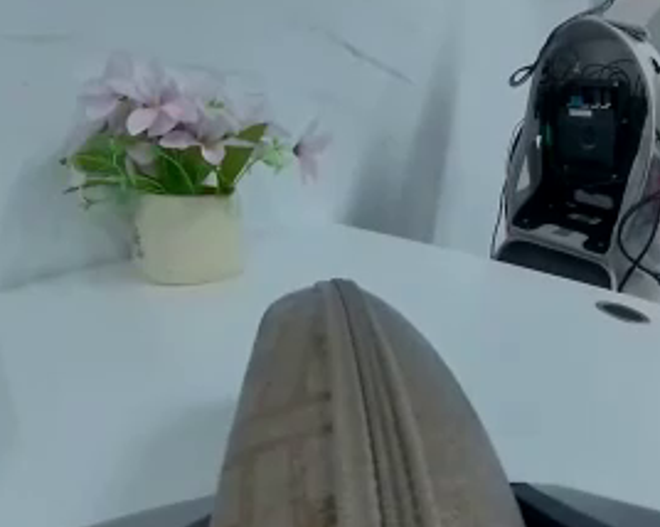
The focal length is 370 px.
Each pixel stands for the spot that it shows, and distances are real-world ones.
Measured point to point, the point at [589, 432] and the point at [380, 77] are 69 centimeters apart.
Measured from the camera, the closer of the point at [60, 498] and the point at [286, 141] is the point at [60, 498].
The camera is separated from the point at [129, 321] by 25 centimeters.
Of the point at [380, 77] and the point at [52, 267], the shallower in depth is the point at [52, 267].
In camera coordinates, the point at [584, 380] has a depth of 21 centimeters.
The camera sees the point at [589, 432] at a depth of 16 centimeters.
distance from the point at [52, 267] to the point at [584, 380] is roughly 45 centimeters
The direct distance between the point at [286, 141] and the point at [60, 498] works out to 32 centimeters.
